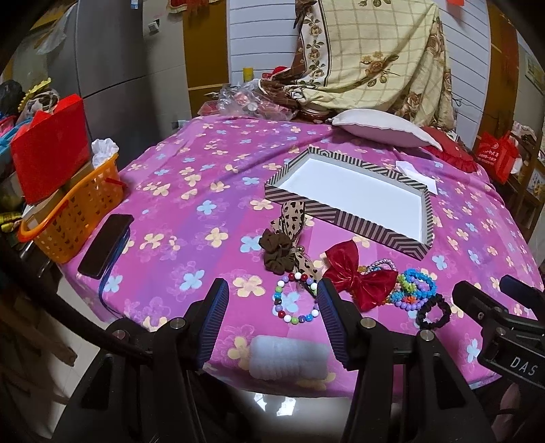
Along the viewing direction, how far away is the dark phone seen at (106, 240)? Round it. From the lens, the dark phone seen at (106, 240) is about 32 cm away.
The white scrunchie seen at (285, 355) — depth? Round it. The white scrunchie seen at (285, 355) lies at roughly 18 cm from the camera.
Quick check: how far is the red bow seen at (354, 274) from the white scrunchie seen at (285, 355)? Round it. The estimated distance from the white scrunchie seen at (285, 355) to the red bow seen at (354, 274) is 14 cm.
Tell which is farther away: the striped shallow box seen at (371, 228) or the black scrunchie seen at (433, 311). Of the striped shallow box seen at (371, 228) and the black scrunchie seen at (433, 311), the one with the larger depth is the striped shallow box.
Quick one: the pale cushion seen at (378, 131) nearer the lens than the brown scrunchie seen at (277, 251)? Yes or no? No
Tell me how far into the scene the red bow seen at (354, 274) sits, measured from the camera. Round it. Seen from the camera, the red bow seen at (354, 274) lies at a depth of 26 cm.
